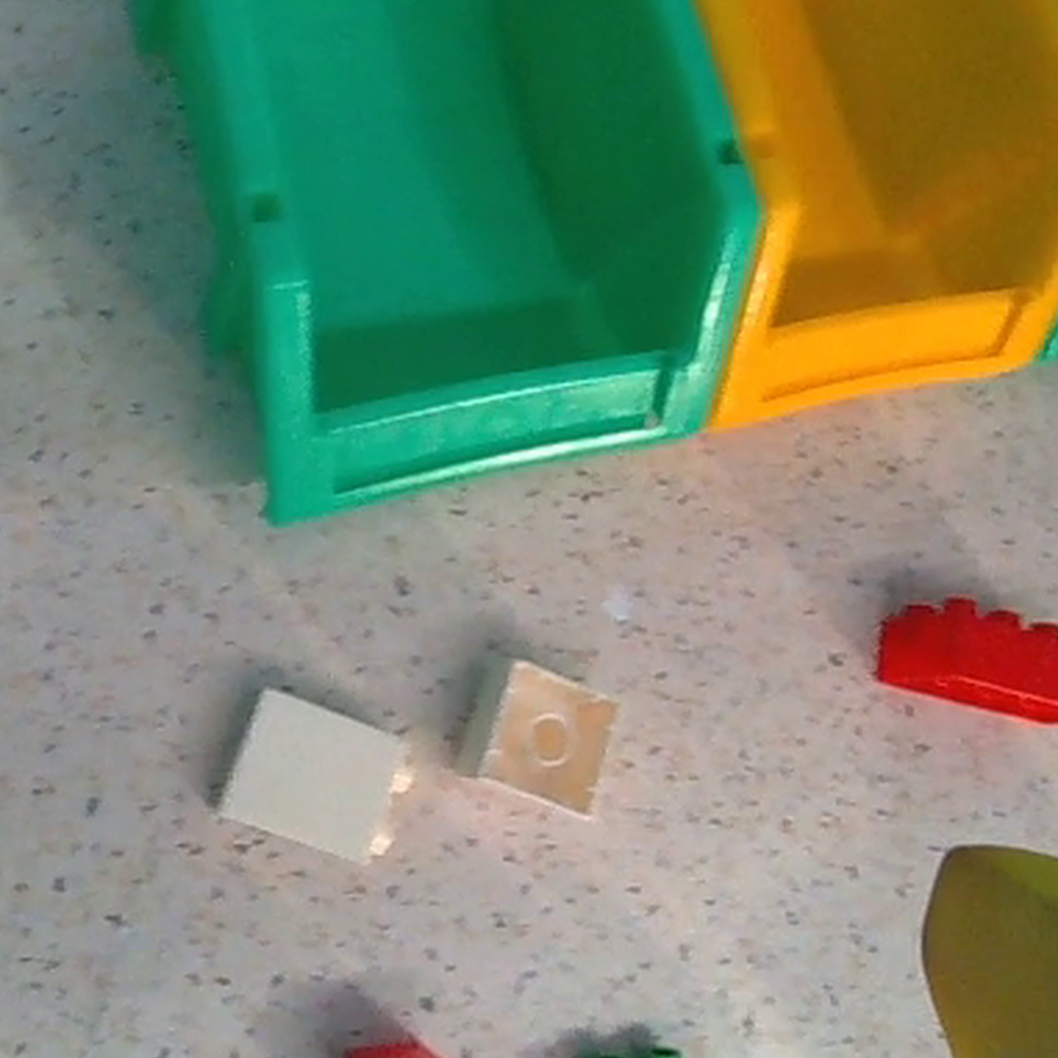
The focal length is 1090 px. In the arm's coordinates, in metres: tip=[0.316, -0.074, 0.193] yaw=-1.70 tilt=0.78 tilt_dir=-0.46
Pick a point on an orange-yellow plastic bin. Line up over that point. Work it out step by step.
Orange-yellow plastic bin: at (920, 104)
Spot straight below the gripper: (188, 823)
Gap right in the image ~ 0.211 m
Gap up in the image ~ 0.217 m
Image right, in the arm's axes = (cos(yaw), sin(yaw)) = (cos(-1.70), sin(-1.70)) = (-0.129, -0.992)
Image up, in the arm's axes = (-sin(yaw), cos(yaw)) = (0.992, -0.129)
Move = gap right * image right + gap up * image up = 0.211 * (-0.129, -0.992) + 0.217 * (0.992, -0.129) = (0.188, -0.237) m
Goal = tip + move = (0.316, -0.074) + (0.188, -0.237) = (0.504, -0.311) m
Length of the move = sqrt(0.188**2 + (-0.237)**2) = 0.303 m
Lined up before moving (within 0.02 m)? 0.303 >= 0.02, so no
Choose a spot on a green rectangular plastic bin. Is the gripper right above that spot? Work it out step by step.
Green rectangular plastic bin: at (484, 206)
Spot straight below the gripper: (188, 823)
Gap right in the image ~ 0.076 m
Gap up in the image ~ 0.174 m
Image right, in the arm's axes = (cos(yaw), sin(yaw)) = (cos(-1.70), sin(-1.70)) = (-0.129, -0.992)
Image up, in the arm's axes = (-sin(yaw), cos(yaw)) = (0.992, -0.129)
Move = gap right * image right + gap up * image up = 0.076 * (-0.129, -0.992) + 0.174 * (0.992, -0.129) = (0.163, -0.098) m
Goal = tip + move = (0.316, -0.074) + (0.163, -0.098) = (0.479, -0.172) m
Length of the move = sqrt(0.163**2 + (-0.098)**2) = 0.190 m
Lined up (within 0.02 m)? 0.190 >= 0.02, so no
